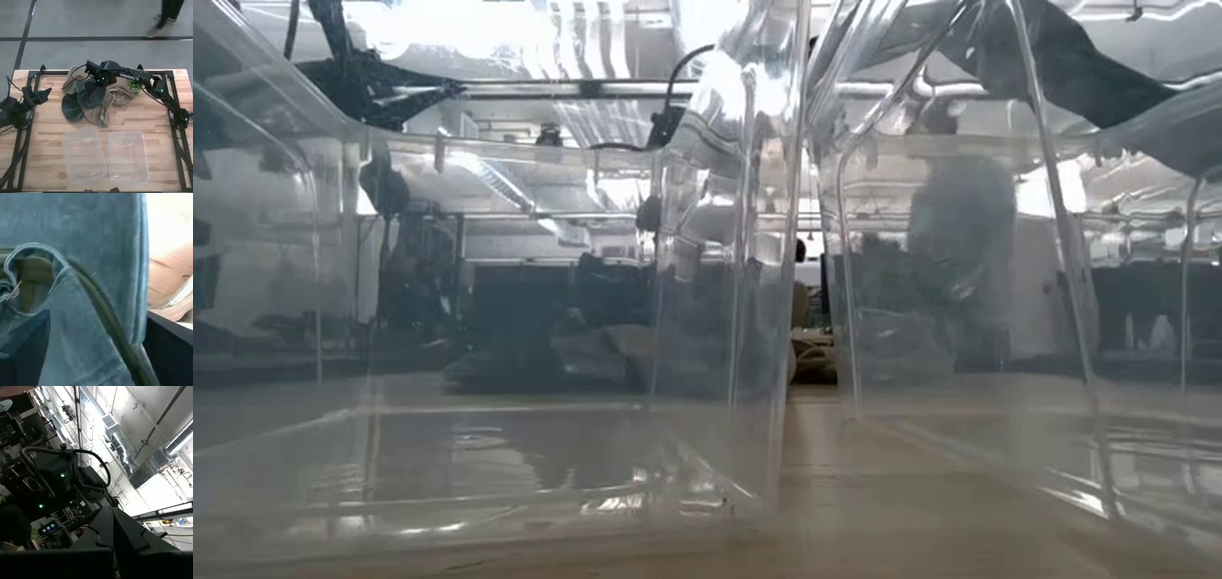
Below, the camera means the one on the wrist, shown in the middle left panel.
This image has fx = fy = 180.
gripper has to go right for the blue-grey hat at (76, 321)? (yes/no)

no

